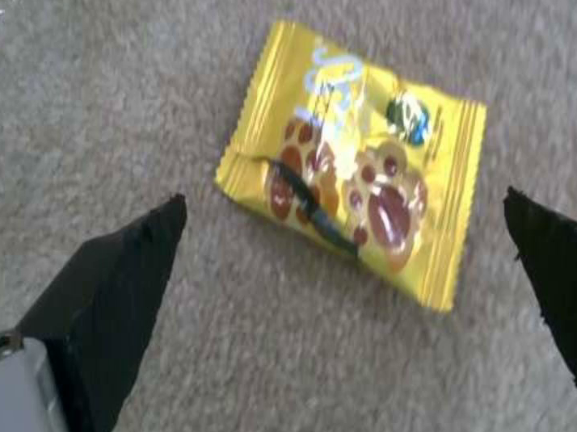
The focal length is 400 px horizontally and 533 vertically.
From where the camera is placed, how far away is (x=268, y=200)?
13.9 centimetres

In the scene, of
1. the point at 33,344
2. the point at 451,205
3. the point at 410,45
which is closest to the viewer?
the point at 33,344

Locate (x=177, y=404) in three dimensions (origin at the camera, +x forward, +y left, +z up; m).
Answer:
(0.139, 0.038, -0.049)

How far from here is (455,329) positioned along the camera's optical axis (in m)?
0.144

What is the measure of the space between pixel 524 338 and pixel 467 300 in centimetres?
2.6

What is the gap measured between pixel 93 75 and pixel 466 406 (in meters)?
0.172

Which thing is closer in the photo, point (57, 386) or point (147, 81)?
point (57, 386)

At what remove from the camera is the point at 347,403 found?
139 mm

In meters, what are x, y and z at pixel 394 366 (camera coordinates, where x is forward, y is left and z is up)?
(0.142, -0.039, -0.041)

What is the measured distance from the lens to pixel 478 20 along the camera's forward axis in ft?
0.538

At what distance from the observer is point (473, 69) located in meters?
0.164

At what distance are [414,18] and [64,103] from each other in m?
0.147

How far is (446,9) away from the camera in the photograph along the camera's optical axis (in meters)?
0.167

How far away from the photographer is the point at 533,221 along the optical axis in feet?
0.341

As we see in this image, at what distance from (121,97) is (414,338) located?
0.432 feet

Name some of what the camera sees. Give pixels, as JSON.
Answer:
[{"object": "yellow wrapper", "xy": [355, 201]}]

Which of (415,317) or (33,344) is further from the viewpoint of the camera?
(415,317)

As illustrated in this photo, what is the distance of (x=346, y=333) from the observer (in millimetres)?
143
